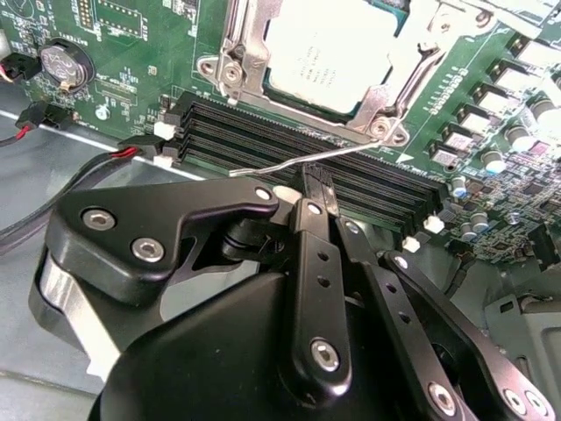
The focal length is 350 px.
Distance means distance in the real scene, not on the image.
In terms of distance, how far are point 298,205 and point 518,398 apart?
0.079m

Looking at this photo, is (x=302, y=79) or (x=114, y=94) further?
(x=114, y=94)

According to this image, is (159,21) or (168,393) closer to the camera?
(168,393)

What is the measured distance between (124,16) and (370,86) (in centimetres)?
10.6

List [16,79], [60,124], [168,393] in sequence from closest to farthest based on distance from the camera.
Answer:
1. [168,393]
2. [16,79]
3. [60,124]

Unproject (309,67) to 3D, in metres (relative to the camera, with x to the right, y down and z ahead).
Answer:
(0.012, -0.056, 0.138)

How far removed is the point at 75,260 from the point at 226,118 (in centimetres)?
11.3

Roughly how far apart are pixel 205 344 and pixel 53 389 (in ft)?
0.323

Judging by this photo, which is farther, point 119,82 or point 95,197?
point 119,82

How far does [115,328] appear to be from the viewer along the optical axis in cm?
6.5

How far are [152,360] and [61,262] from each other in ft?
0.103

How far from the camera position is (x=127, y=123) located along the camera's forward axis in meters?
0.187

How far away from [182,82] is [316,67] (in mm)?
65

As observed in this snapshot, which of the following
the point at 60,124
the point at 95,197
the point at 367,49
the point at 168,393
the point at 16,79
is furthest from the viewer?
the point at 60,124

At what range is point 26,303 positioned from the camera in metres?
0.136

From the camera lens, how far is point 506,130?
15.1cm

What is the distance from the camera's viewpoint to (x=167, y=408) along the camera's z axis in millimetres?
51

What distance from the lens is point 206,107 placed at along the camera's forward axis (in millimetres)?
165

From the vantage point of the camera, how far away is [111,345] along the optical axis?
2.46 inches

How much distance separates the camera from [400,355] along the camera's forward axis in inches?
2.93

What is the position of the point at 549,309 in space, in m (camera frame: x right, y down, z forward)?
(0.131, 0.049, 0.166)

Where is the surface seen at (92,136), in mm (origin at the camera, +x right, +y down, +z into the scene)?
(-106, -41, 195)

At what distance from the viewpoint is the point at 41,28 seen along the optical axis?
0.155 meters
